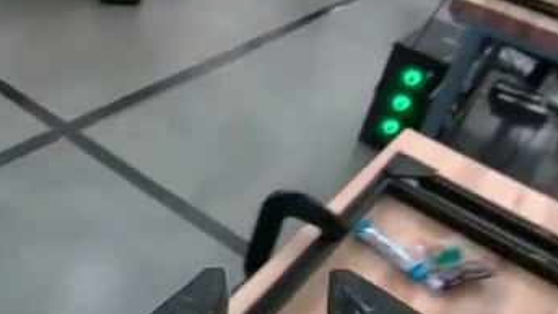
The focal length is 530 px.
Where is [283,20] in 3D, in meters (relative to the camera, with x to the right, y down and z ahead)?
(0.023, -0.888, 3.555)

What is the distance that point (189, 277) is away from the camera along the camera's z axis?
1.648 m

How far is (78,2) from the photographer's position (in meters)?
3.149

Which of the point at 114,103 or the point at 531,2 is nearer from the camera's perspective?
the point at 531,2

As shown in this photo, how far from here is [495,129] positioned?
2.679m

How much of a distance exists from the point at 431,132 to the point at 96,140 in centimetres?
128.9

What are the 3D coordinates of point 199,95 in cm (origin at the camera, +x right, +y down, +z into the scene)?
(-39.3, -29.8, 258.1)

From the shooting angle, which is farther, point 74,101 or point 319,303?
point 74,101

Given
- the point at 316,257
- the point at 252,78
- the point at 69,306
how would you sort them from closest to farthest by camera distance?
1. the point at 316,257
2. the point at 69,306
3. the point at 252,78

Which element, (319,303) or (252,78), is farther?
(252,78)

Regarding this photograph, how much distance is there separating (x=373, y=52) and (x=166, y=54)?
1321 millimetres

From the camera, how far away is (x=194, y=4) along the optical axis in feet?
11.418

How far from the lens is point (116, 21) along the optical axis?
303.9 cm

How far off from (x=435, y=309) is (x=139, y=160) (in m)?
1.689

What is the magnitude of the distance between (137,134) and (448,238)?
176.8 cm

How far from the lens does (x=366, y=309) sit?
0.084m

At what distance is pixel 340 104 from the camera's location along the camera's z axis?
9.155 ft

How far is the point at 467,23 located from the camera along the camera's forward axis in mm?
1580

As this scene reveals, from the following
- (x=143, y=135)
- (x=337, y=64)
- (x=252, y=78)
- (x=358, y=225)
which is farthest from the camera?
(x=337, y=64)

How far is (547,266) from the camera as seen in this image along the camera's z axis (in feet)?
2.093

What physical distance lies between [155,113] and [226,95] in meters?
0.409

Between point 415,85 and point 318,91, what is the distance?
73.8 cm

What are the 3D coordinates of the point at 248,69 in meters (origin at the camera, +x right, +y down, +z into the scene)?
(-0.174, -0.472, 2.908)
